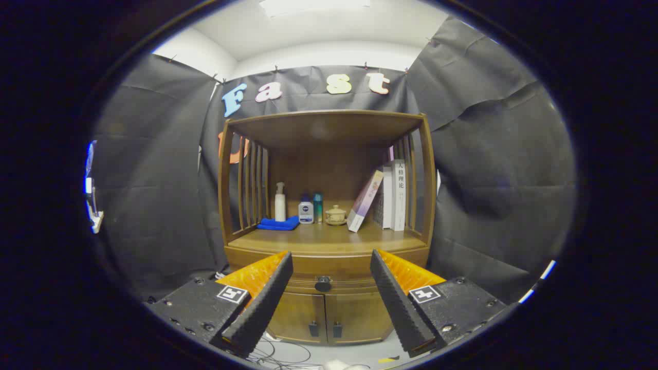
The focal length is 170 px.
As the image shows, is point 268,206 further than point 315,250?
Yes

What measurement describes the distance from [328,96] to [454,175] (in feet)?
3.631

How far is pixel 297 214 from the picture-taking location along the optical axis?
0.702 meters

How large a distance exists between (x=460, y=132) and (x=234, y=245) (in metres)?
1.127

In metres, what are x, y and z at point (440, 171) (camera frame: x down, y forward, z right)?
(-0.119, 0.906, 0.694)

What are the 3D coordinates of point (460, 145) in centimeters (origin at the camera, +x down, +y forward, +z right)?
(-26.4, 66.2, 68.4)

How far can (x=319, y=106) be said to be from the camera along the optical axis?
1122 millimetres

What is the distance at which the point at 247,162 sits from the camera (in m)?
0.515

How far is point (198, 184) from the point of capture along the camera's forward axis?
0.919 meters

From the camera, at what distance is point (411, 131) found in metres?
0.467

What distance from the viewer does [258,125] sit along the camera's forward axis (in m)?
0.420

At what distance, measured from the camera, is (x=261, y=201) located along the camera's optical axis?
61.3 centimetres

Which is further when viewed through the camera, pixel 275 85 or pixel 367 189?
pixel 275 85

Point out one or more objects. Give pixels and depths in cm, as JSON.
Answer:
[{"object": "lidded pot", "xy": [335, 215], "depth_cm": 62.9}, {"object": "white pump bottle", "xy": [280, 202], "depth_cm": 65.5}, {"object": "folded blue cloth", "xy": [278, 223], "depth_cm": 56.1}, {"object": "dark round knob", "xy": [323, 283], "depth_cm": 31.1}, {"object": "countertop", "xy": [329, 241], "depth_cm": 44.9}]

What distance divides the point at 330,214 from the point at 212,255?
1.090 metres

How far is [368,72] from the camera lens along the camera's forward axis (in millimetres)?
1135

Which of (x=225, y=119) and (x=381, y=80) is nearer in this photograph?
(x=225, y=119)

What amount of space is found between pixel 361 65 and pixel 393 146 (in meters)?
1.247
